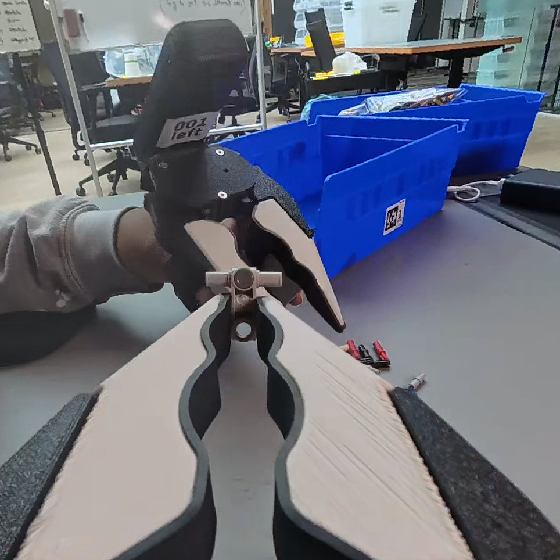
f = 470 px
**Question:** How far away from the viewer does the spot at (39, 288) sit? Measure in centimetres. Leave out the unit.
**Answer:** 38.6

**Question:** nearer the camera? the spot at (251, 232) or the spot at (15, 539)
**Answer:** spot at (15, 539)

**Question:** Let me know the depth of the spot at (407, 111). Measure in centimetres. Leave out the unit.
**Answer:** 68.6

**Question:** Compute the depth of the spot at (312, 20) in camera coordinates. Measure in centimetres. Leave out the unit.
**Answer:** 347.5

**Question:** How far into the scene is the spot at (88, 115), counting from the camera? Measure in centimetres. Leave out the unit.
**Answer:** 313.1

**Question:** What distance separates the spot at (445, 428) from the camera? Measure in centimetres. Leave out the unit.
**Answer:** 8.6

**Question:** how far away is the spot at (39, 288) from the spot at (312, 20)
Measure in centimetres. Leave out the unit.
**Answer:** 355.8

